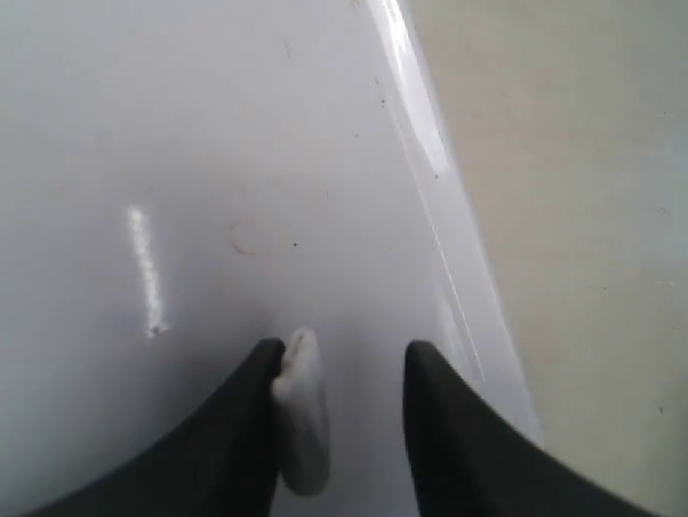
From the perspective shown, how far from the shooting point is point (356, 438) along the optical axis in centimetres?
16.4

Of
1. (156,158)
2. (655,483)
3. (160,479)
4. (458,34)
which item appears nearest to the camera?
(160,479)

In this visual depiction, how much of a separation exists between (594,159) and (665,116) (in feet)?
0.648

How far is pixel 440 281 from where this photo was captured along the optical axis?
0.203 m

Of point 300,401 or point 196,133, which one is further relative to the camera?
point 196,133

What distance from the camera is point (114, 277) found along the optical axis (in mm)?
114

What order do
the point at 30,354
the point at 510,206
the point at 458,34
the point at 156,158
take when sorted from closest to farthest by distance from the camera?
the point at 30,354
the point at 156,158
the point at 458,34
the point at 510,206

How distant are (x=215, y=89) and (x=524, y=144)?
7.22 inches

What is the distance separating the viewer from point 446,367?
0.104 m

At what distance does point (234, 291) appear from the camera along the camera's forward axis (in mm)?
136

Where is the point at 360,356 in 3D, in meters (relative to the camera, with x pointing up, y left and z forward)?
(-0.031, -0.005, 0.169)

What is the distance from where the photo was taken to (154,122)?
12.3 cm

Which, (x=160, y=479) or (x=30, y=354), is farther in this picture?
(x=30, y=354)

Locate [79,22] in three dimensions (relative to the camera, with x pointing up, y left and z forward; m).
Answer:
(0.050, 0.056, 0.113)

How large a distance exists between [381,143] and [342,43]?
0.116 feet

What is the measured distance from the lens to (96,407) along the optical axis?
11.0 centimetres

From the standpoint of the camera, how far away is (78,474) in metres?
0.107

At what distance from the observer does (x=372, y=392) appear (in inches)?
6.73

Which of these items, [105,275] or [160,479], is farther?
[105,275]

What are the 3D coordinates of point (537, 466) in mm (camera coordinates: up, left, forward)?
(-28, -26, 73)

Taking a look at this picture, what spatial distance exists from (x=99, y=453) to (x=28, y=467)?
1.3 cm

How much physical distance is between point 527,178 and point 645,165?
0.205 m

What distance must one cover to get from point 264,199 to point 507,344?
132 mm
